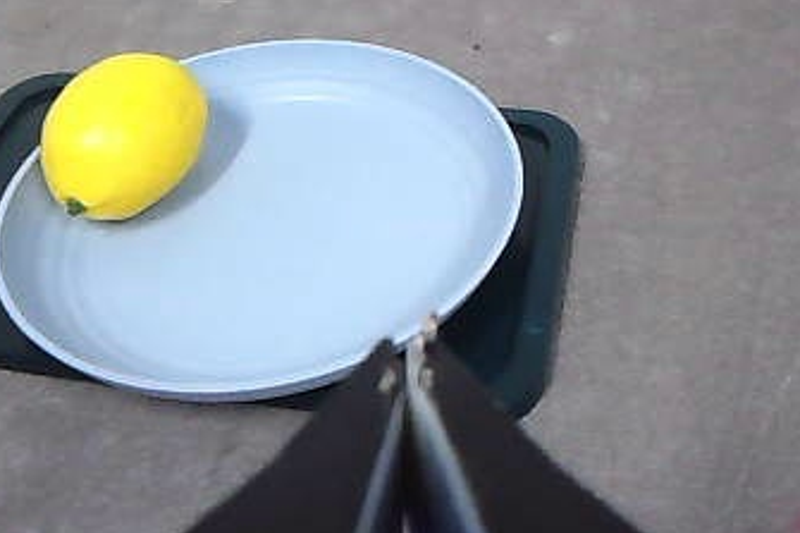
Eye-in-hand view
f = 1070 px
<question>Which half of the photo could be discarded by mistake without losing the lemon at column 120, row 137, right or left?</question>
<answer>right</answer>
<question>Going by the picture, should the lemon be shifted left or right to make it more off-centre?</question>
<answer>left</answer>
